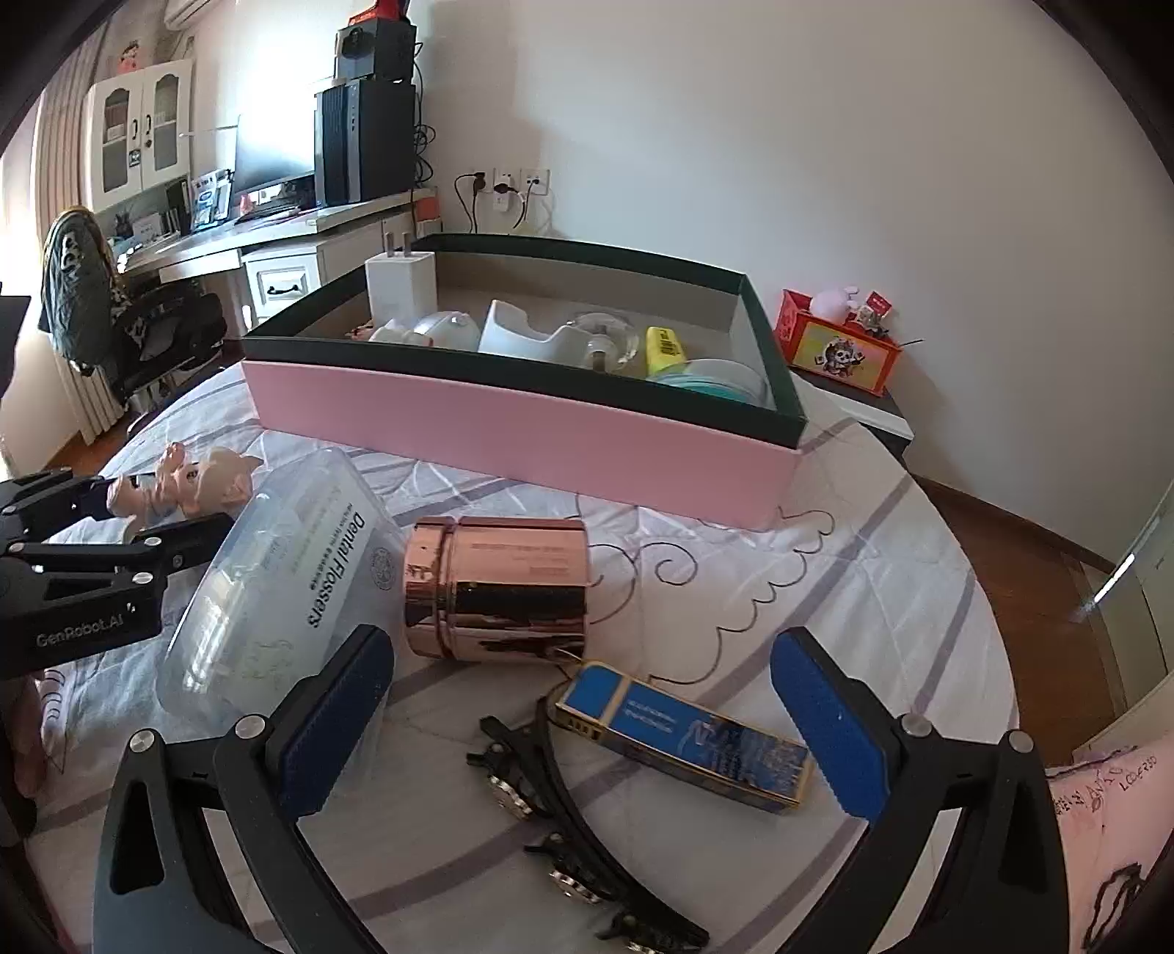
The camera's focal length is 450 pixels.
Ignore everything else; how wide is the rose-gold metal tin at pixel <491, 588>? Roughly 50 millimeters
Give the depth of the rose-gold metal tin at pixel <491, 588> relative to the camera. Roughly 118 millimeters
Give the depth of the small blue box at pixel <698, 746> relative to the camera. Roughly 111 millimeters
